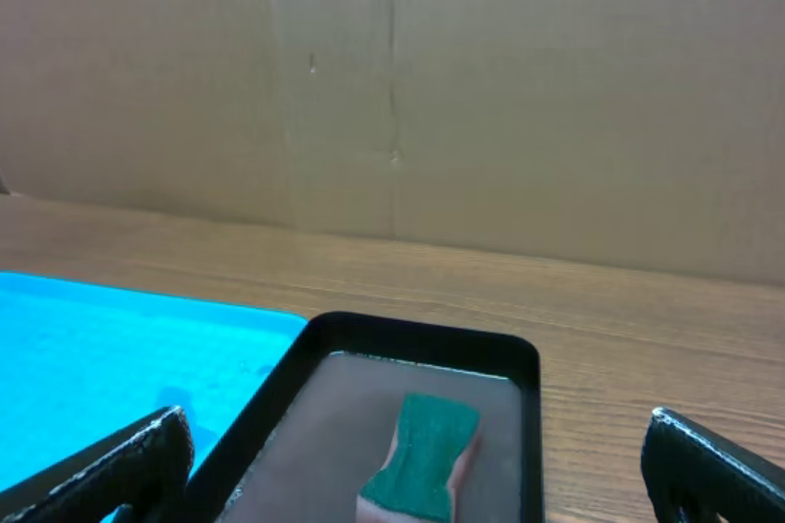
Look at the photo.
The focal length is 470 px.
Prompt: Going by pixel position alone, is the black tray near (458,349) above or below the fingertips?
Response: The black tray near (458,349) appears above the fingertips in the image.

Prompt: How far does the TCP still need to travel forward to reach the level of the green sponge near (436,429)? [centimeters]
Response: I'd say 15.9 centimeters.

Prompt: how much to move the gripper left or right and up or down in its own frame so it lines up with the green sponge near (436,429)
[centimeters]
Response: It's 1.3 centimeters to the right and 15.4 centimeters down in the gripper's frame.

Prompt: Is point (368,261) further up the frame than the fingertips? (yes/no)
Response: Yes.

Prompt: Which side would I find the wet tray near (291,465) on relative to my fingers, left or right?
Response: Left.

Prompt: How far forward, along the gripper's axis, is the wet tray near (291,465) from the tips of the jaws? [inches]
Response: The wet tray near (291,465): 5.9 inches.

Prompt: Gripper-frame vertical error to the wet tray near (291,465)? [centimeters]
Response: The gripper's vertical error to the wet tray near (291,465), expressed in its own frame, is 17.9 centimeters down.

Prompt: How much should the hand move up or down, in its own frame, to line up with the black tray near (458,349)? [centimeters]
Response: The up/down move of the end effector in its own frame that lines it up with the black tray near (458,349) is 15.8 centimeters down.

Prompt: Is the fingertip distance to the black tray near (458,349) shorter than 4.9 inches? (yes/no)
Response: no

